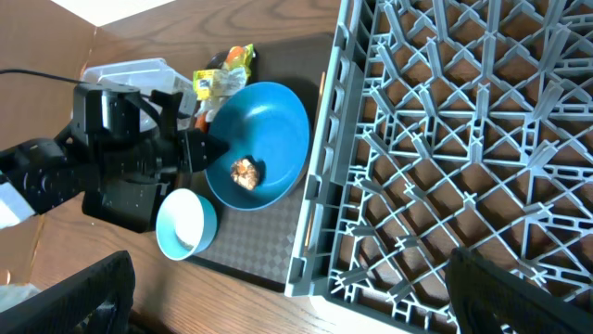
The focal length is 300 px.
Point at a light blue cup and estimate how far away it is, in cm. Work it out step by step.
Location: (186, 209)
Endpoints: (169, 257), (200, 195)
Apparent size = √((200 − 169)² + (257 − 195)²) = 69 px
Actual size ≈ 12.6 cm
Depth = focal length × actual size / apparent size = 300 × 12.6 / 69 = 54.8 cm
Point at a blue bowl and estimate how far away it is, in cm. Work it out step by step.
Location: (260, 123)
Endpoints: (253, 208), (262, 83)
Apparent size = √((262 − 253)² + (208 − 83)²) = 125 px
Actual size ≈ 20.3 cm
Depth = focal length × actual size / apparent size = 300 × 20.3 / 125 = 48.7 cm
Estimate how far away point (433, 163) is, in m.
0.362
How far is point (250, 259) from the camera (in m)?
0.482
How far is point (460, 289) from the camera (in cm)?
8.7
